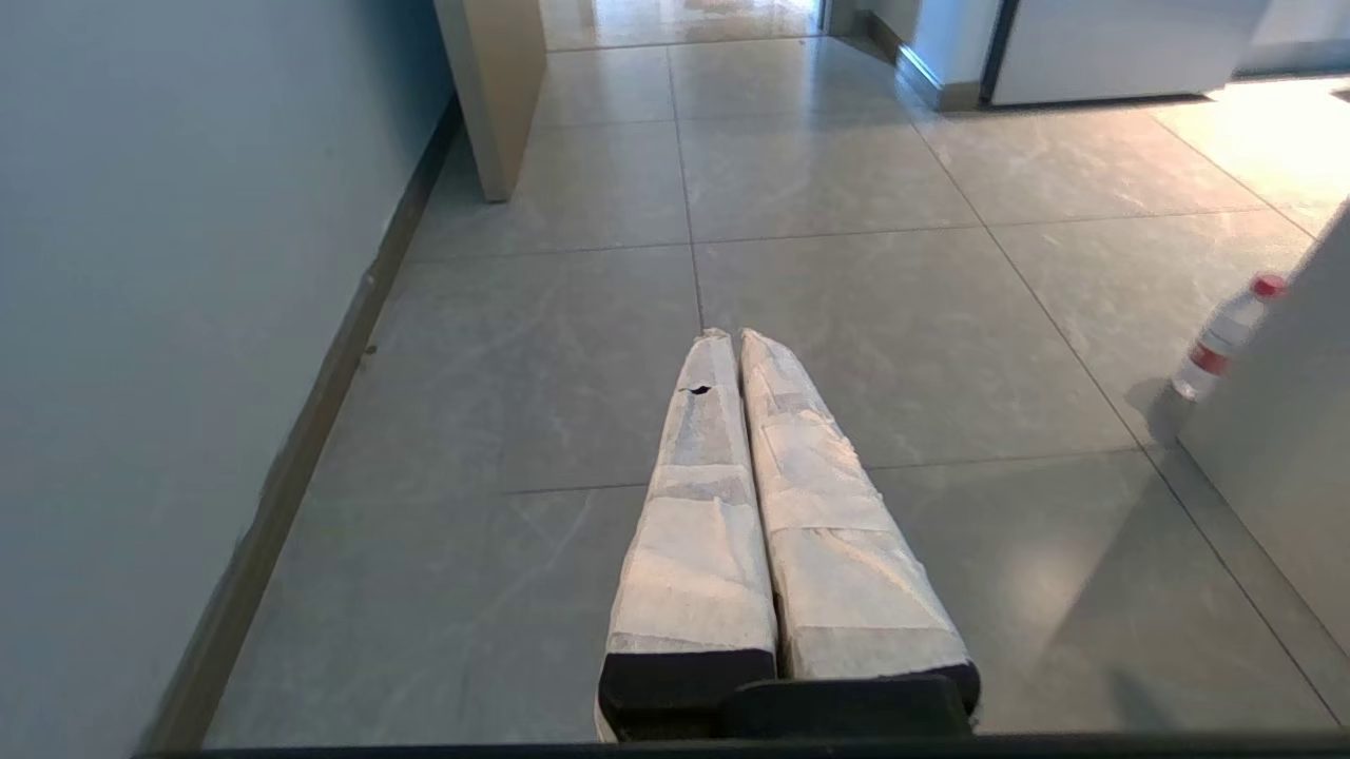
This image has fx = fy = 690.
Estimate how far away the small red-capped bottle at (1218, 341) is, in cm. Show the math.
True span ≈ 21.2 cm
Edge pixels: (1179, 394), (1270, 273)
Apparent span = sqrt((1270 - 1179)^2 + (394 - 273)^2) = 151 px
Distance from the camera = focal length * true span / apparent span = 690 * 21.2 / 151 = 96.9 cm
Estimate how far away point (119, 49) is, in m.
0.695
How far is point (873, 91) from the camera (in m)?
1.946
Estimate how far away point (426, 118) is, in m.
1.680
